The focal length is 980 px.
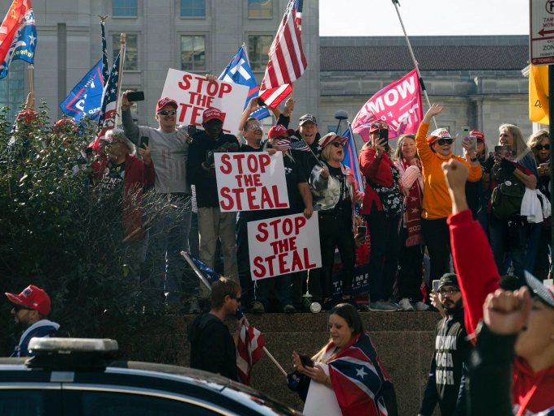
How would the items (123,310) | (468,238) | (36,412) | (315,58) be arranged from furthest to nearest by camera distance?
1. (315,58)
2. (123,310)
3. (36,412)
4. (468,238)

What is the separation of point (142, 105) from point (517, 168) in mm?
46757

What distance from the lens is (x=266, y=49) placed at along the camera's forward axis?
186 ft

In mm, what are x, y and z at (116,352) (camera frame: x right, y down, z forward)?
(-695, 624, 4217)

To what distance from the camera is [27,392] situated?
3.75m

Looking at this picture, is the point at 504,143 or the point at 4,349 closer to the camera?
the point at 4,349

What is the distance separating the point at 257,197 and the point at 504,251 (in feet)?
9.13

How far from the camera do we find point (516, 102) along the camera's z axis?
6760cm

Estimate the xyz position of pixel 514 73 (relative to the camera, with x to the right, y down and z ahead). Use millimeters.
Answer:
(18570, -10503, 76234)

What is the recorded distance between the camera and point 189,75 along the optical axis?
11.8 m

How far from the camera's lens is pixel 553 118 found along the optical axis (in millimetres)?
6724

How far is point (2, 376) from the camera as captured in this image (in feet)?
12.4

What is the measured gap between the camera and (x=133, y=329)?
7.91 metres

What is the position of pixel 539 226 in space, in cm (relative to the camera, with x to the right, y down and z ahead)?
(274, 19, 1019)

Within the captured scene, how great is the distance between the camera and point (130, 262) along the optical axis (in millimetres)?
7919

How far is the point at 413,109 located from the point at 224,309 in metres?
7.17

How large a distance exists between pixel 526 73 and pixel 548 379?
53.1 meters

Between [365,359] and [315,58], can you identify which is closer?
[365,359]

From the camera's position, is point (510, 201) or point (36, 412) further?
point (510, 201)

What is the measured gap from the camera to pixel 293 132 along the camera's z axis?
10149mm

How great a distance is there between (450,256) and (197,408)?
289 inches

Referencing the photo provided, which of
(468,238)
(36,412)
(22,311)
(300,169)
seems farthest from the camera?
(300,169)

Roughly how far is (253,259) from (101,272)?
2.21 metres
